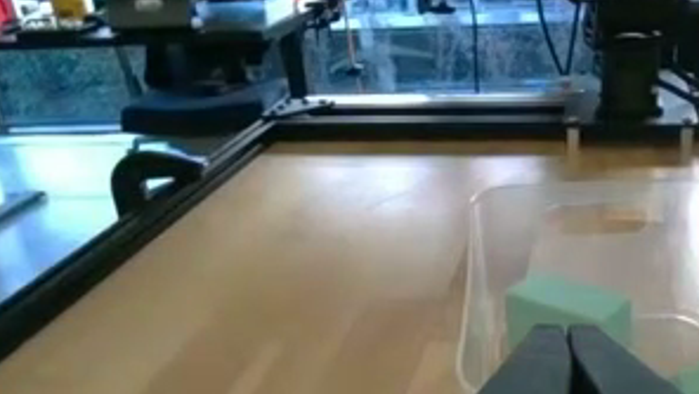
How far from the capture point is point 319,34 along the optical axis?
2.43 meters

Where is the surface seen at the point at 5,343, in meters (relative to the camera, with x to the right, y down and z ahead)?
(-0.196, 0.086, 0.485)

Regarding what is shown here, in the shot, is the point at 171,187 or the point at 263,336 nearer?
the point at 263,336

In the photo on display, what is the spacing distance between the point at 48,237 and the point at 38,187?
61.6 centimetres

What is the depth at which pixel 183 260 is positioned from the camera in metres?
0.58

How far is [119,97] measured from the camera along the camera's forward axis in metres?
3.86

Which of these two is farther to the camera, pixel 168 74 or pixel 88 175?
pixel 88 175

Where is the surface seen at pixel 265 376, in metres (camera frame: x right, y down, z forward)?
(-0.043, 0.097, 0.424)

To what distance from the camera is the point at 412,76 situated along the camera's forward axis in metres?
3.27

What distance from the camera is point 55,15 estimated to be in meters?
2.45

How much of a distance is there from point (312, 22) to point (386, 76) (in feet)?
3.16

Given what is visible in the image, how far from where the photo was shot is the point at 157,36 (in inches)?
86.16

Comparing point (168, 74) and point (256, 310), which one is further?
point (168, 74)

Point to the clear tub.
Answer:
[643, 305]

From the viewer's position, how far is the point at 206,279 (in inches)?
21.45

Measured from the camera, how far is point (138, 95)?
2883 mm

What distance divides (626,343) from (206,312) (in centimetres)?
26.1

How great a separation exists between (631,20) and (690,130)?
11.9 cm
